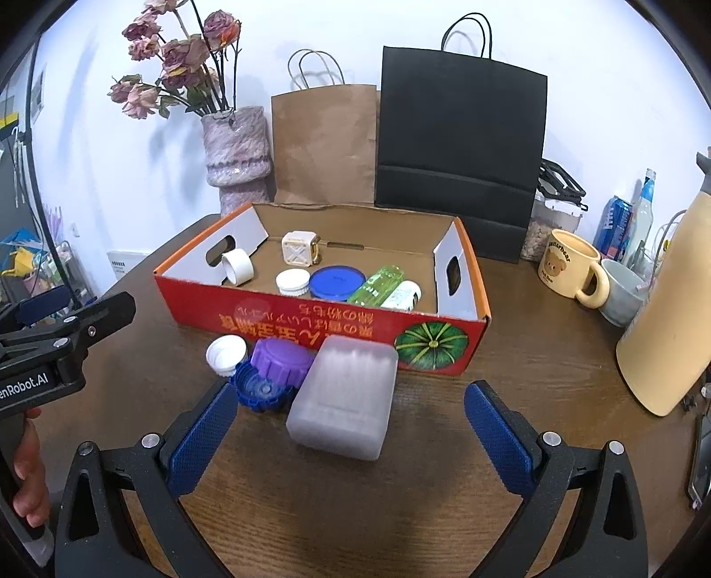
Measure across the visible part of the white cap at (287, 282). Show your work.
Actual size ≈ 4.0 cm
Edges: (276, 282), (309, 282)
Size in pixels = 309 − 276 = 33 px
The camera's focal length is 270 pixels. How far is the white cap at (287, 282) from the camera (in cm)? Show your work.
Distance = focal length × actual size ÷ size in pixels = 270 × 4.0 ÷ 33 = 32.7 cm
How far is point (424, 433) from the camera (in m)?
0.185
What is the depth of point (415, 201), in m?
0.391
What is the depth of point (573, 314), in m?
0.293
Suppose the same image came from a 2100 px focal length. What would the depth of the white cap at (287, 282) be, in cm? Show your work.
Distance = focal length × actual size ÷ size in pixels = 2100 × 4.0 ÷ 33 = 254.5 cm
